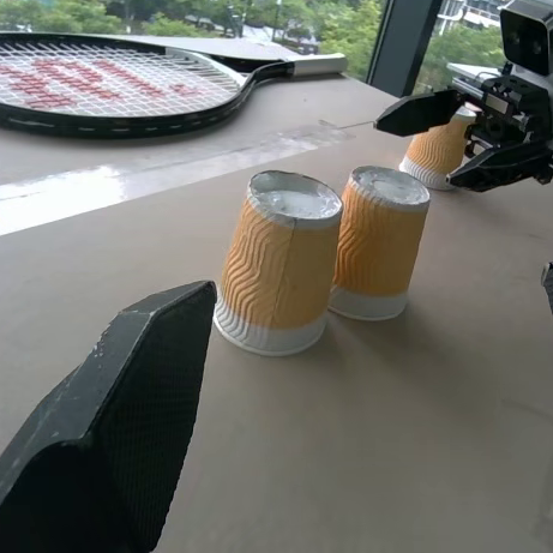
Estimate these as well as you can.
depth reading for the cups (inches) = 10
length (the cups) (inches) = 4
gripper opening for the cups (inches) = 2
